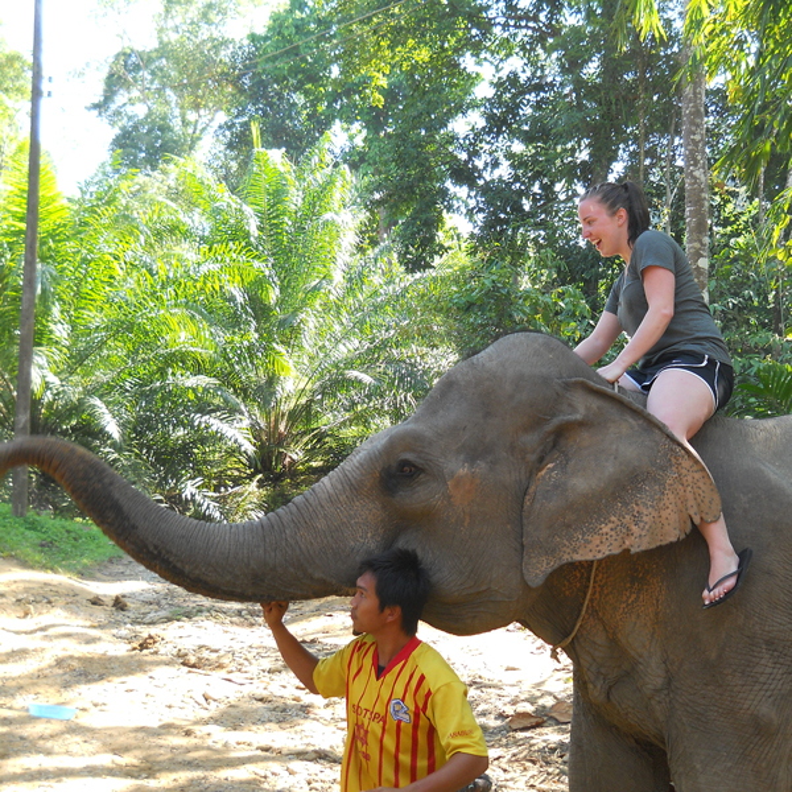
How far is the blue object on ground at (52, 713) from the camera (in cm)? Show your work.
Opposite edges: (28, 709), (75, 713)
Physical size ≈ 25.1 cm
Size in the image = √((75 - 28)² + (713 - 709)²) = 47 px
Focal length ≈ 880 px
Distance from the camera = focal length · physical size / size in the image = 880 · 25.1 / 47 = 470.0 cm
